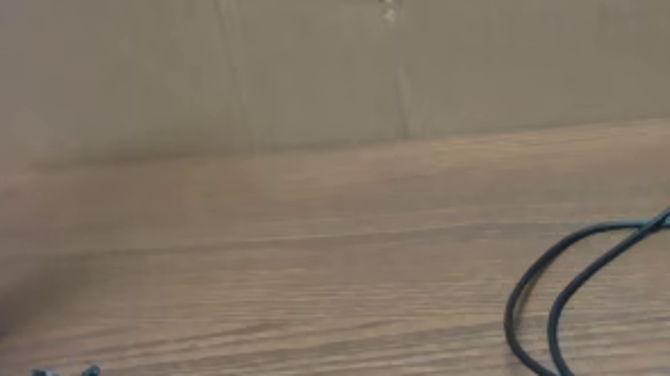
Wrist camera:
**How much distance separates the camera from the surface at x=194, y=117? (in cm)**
approx. 70.0 cm

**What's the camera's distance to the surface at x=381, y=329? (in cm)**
approx. 42.4 cm

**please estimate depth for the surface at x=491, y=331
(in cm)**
approx. 39.6 cm

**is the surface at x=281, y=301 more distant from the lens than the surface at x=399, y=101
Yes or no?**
no

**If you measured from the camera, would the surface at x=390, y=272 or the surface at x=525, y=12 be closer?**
the surface at x=390, y=272

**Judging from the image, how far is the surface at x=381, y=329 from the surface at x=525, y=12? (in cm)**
approx. 29.0 cm

